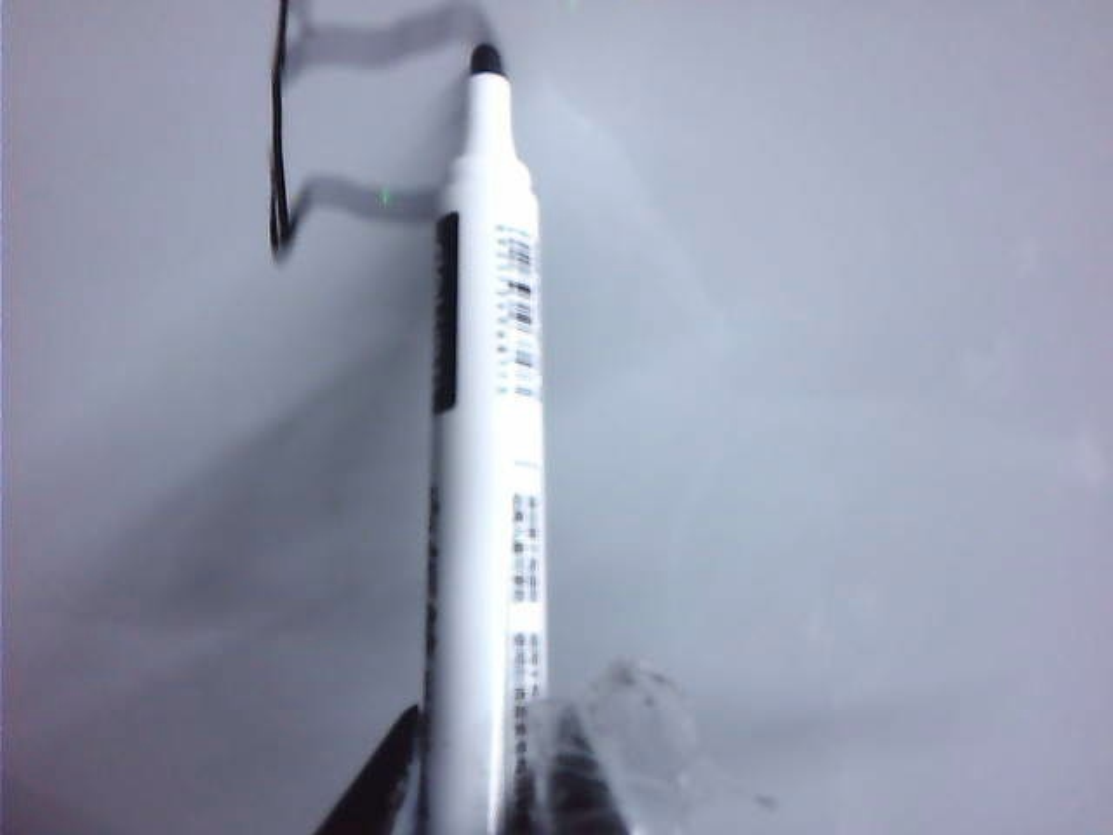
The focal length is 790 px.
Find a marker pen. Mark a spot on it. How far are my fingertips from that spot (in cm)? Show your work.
Where the fingertips would meet: pixel (492, 723), depth ≈ 9.6 cm
Marker pen: pixel (484, 616), depth ≈ 9.4 cm
Ahead = object depth - fingertip depth = 9.4 - 9.6 = -0.2 cm
Right of the fingertips ≈ -0.1 cm
Down from the fingertips ≈ -1.3 cm
Straight-line distance = √(ahead² + right² + down²) = √((-0.2)² + (-0.1)² + (-1.3)²) = 1.3 cm
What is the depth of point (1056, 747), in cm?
15.0
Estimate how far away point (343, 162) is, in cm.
14.3
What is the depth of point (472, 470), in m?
0.10
